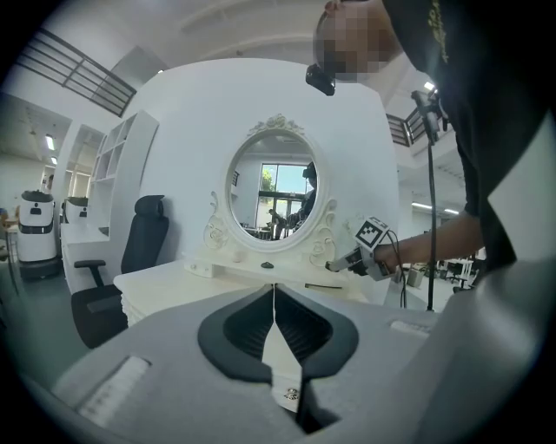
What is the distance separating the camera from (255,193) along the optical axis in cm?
67.0

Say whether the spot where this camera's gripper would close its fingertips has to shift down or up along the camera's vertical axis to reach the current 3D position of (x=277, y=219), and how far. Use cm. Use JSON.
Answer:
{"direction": "up", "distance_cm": 5.4}

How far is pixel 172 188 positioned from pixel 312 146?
36.91 inches

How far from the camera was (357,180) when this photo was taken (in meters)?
0.581

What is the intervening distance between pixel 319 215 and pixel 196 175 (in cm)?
75.9

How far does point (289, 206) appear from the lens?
0.629 m

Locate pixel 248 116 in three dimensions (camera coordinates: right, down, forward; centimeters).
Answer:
(-17.6, -67.3, 71.2)

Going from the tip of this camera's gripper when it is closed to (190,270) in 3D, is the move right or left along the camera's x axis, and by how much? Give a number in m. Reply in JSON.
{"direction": "left", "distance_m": 0.414}

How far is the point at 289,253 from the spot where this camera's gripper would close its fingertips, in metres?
0.470

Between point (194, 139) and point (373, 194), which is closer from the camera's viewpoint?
point (373, 194)

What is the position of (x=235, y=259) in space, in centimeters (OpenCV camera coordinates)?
(-19.5, 19.3, 60.7)

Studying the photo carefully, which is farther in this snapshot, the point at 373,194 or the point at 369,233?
the point at 373,194

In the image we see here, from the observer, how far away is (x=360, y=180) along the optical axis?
57.9 centimetres

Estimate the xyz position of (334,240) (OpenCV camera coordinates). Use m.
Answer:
(0.269, 0.095, 0.567)

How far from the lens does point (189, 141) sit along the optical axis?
781 millimetres

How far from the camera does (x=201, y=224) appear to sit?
694 mm

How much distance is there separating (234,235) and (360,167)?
2.371 feet

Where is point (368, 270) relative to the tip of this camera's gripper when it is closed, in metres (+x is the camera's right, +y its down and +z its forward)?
(0.249, 0.088, 0.196)

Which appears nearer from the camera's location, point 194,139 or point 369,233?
point 369,233

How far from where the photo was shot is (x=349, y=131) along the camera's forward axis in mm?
606

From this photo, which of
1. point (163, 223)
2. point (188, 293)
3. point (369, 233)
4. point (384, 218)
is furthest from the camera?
point (163, 223)

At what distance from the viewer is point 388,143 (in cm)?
56.7

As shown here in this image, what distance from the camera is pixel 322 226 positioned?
0.557 metres

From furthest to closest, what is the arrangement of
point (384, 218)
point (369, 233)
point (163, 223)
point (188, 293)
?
point (163, 223), point (384, 218), point (188, 293), point (369, 233)

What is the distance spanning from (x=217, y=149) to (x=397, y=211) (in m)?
1.085

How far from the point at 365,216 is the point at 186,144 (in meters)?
1.248

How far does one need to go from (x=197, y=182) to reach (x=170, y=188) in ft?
0.875
